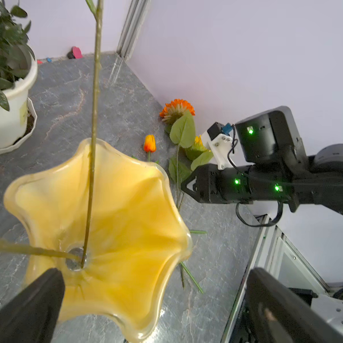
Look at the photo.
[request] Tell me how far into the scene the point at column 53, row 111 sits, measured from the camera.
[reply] 40.6 cm
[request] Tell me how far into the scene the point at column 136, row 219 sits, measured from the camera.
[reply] 20.9 cm
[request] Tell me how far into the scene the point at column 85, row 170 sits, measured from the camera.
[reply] 17.1 cm
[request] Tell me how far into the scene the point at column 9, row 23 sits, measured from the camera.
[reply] 22.0 cm
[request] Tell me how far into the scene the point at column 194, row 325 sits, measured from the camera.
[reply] 37.5 cm
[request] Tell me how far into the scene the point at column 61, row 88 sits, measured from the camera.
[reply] 44.5 cm
